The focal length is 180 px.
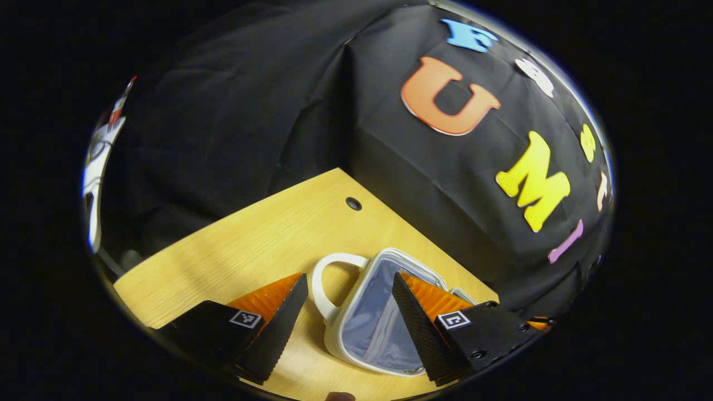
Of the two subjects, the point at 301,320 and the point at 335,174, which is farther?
the point at 335,174

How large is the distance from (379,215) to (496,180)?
399mm

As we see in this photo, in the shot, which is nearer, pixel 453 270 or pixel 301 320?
pixel 301 320

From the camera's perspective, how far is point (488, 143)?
15.24 inches

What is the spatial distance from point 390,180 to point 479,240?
418 millimetres

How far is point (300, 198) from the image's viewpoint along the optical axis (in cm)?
36.9

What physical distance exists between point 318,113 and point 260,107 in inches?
7.50

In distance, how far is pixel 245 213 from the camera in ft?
0.829

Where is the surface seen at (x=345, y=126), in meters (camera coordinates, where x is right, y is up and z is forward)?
(-0.034, 0.268, 0.505)

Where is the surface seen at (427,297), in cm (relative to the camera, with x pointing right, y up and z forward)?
(4.8, -7.3, 9.6)

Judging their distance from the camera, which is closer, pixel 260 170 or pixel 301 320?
pixel 301 320

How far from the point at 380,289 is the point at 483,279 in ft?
2.264

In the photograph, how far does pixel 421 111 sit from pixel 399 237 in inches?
16.30

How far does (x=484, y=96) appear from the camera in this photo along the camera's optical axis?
1.069 ft

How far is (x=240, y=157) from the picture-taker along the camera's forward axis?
0.441 metres

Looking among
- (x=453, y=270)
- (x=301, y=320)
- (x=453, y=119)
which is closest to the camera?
(x=301, y=320)

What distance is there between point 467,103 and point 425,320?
0.572 meters

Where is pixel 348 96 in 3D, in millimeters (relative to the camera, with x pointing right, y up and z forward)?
(-23, 368, 448)

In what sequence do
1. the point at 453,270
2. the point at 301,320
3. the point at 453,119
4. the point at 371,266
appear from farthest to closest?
1. the point at 453,270
2. the point at 453,119
3. the point at 371,266
4. the point at 301,320

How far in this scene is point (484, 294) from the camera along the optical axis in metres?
0.472

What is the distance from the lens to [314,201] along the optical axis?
388 millimetres

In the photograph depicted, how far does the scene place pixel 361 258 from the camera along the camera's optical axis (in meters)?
0.274

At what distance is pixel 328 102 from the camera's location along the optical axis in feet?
1.519
